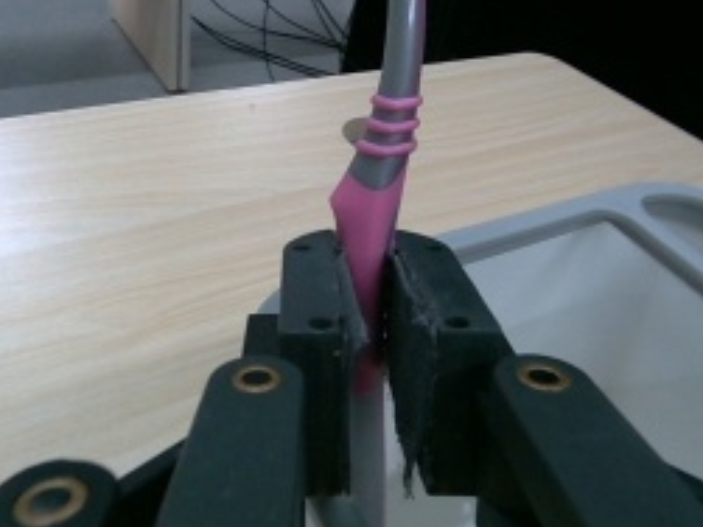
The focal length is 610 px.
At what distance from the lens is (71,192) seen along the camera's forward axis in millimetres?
298

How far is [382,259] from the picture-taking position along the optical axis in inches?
3.79

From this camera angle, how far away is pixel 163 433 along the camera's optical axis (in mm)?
214

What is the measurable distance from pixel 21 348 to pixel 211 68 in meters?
1.564

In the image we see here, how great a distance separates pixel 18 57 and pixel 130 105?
5.028ft

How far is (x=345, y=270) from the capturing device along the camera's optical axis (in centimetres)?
9.3

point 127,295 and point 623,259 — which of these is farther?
point 127,295

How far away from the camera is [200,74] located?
5.332 feet

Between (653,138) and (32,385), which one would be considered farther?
(653,138)

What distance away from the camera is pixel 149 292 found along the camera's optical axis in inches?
10.24

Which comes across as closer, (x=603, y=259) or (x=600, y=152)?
(x=603, y=259)

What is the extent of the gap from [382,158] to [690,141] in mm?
478

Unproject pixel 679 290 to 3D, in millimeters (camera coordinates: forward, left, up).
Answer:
(163, -85, -7)

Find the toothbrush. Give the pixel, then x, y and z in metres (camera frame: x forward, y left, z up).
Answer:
(373, 183), at (0.093, -0.003, 0.012)

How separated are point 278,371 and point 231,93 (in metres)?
0.364

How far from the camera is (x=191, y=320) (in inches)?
9.99

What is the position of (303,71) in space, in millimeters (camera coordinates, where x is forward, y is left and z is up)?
(1751, 141, 562)

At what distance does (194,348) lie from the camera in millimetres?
244
